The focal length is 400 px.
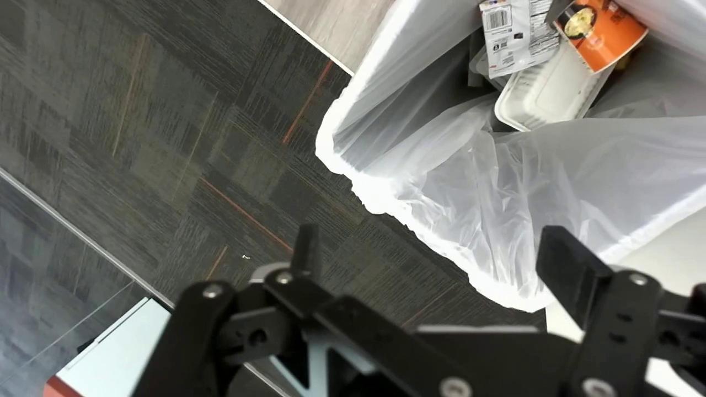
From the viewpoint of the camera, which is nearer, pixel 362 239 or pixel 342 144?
pixel 342 144

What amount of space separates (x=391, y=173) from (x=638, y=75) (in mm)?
486

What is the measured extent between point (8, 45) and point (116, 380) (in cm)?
151.7

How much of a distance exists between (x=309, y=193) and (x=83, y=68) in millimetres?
1034

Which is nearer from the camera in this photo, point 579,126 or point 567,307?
point 567,307

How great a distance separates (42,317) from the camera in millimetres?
2741

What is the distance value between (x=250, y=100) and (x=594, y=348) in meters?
1.415

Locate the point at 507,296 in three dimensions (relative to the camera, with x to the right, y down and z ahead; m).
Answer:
(0.197, 0.127, 0.526)

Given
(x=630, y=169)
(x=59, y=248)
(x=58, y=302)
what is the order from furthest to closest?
1. (x=58, y=302)
2. (x=59, y=248)
3. (x=630, y=169)

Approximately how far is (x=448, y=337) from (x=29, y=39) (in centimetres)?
213.0

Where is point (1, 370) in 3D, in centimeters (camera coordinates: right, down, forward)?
(-301.7, 146.0, 345.8)

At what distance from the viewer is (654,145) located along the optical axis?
0.465 meters

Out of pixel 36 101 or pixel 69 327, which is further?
pixel 69 327

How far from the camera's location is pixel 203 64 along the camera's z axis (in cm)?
138.7

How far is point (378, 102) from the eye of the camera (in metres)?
0.573

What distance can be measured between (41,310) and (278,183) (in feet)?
7.549

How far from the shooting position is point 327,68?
4.054 ft

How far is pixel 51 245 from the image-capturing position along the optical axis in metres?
2.268

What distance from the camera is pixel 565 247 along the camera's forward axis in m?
0.141

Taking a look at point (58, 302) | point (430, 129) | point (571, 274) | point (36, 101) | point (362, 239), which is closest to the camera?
point (571, 274)

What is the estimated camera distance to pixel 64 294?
97.47 inches

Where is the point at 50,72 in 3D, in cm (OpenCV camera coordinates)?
(-125.1, -52.1, 166.1)

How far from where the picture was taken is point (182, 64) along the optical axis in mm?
1417
